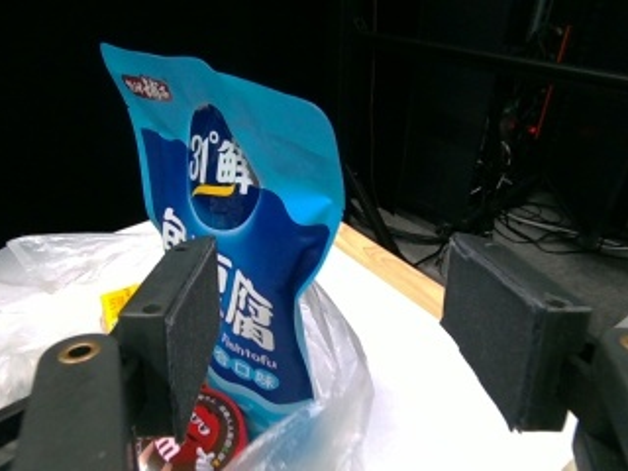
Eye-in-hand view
**Which of these two is further from the camera: point column 426, row 142, point column 126, row 205? Use a full sentence.**
Between point column 426, row 142 and point column 126, row 205, the object deeper in the scene is point column 426, row 142.

**Tell me which of the pouch at column 246, row 216 and point column 207, row 242 is more distant from the lens. Use a full sentence.**
Checking the pouch at column 246, row 216 against point column 207, row 242, the farther from the camera turns out to be the pouch at column 246, row 216.

**Camera-wise, point column 346, row 428 or point column 587, row 267, which is closer? Use a full sentence.**
Of point column 587, row 267 and point column 346, row 428, the one nearer the lens is point column 346, row 428.

